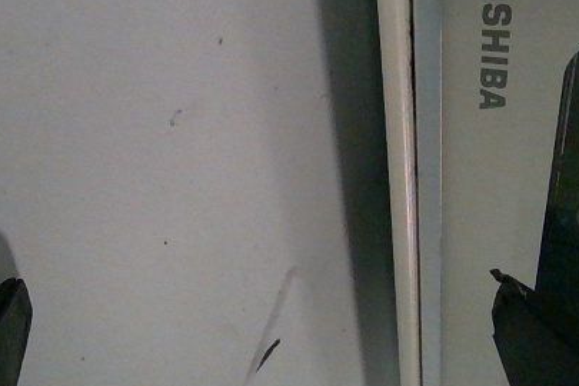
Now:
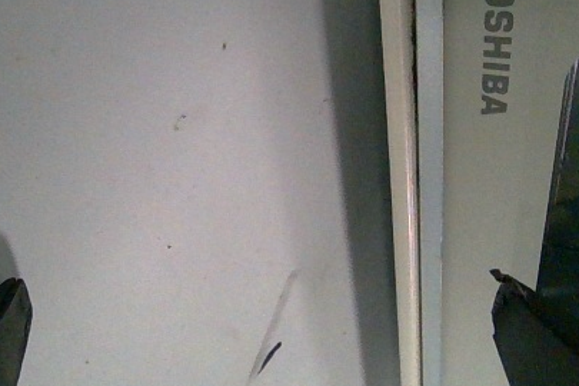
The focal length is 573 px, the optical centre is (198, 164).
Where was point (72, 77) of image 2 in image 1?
[66, 72]
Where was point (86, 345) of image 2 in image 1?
[82, 342]
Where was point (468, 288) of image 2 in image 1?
[467, 286]
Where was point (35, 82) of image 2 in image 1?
[28, 76]
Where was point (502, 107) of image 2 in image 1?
[501, 102]
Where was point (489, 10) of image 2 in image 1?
[487, 3]
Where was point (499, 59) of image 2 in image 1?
[498, 53]
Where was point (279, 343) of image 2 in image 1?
[278, 340]
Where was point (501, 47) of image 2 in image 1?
[499, 41]
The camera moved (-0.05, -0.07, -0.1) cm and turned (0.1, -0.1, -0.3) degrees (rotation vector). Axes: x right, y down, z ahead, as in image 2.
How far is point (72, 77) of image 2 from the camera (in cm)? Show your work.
Same point in image 1: (66, 72)
Lens distortion: small
Corrected for the turn = (66, 72) rotated by (-0.1, 0.1, 0.3) degrees = (68, 72)
Parallax in y = 72 − 77 = -5 px, too small to triangulate
Depth ≈ 10.3 cm
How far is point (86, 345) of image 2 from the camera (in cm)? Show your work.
Same point in image 1: (82, 342)
Lens distortion: small
Corrected for the turn = (82, 342) rotated by (-0.1, 0.1, 0.3) degrees = (82, 342)
Parallax in x = 82 − 86 = -4 px, too small to triangulate
Depth ≈ 11.8 cm
